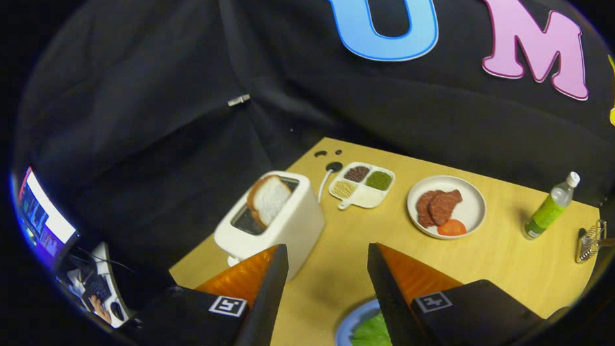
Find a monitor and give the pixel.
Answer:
[43, 217]

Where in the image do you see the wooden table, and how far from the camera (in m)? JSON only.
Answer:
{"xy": [494, 261], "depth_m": 0.285}

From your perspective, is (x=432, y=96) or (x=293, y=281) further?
(x=432, y=96)

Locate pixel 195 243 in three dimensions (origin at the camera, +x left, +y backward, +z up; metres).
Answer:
(0.545, -0.883, -0.387)

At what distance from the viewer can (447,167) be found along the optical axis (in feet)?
1.834

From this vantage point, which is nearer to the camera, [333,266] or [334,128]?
[333,266]

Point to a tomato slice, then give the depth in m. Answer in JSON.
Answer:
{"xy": [451, 228], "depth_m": 0.386}

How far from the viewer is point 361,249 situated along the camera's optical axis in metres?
0.430

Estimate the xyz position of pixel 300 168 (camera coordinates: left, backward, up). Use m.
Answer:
(0.026, -0.752, 0.018)

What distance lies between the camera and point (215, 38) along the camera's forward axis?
27.89 inches

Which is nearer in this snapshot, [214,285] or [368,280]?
[214,285]

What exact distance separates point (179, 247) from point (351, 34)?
117.4cm

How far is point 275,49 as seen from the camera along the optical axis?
2.317 ft

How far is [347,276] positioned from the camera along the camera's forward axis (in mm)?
385

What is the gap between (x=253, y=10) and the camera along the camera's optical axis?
60.1 centimetres

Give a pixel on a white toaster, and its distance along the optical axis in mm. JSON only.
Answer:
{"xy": [276, 225], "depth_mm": 346}

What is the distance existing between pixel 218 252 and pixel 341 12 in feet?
2.787

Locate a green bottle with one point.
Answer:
(549, 207)

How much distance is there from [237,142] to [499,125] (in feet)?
3.328

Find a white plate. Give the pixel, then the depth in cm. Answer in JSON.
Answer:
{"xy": [471, 208], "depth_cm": 41.3}

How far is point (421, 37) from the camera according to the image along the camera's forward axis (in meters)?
0.380

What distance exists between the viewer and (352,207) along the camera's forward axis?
0.537 meters

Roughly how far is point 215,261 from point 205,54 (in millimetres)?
889
